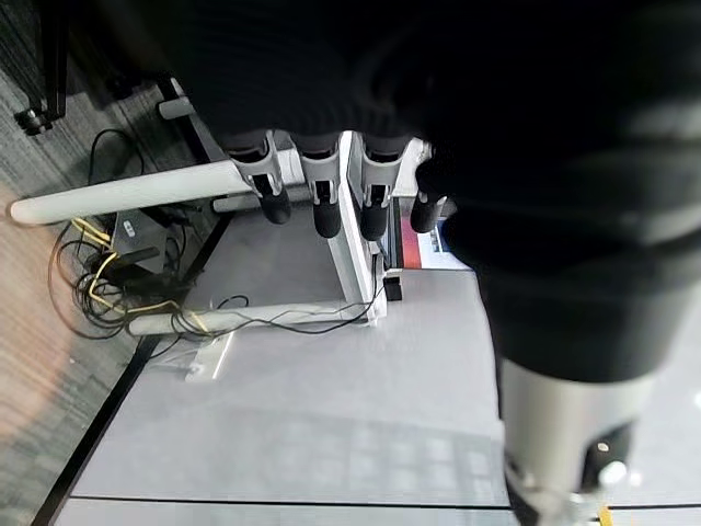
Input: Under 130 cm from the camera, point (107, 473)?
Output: yes
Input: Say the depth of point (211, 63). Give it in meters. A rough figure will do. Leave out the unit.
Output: 0.06
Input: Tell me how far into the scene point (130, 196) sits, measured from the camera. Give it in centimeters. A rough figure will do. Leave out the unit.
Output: 64
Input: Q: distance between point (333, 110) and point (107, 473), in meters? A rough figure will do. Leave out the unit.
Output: 0.89
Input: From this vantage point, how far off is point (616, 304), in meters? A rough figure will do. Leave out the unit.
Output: 0.06
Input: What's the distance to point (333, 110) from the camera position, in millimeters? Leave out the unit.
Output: 66
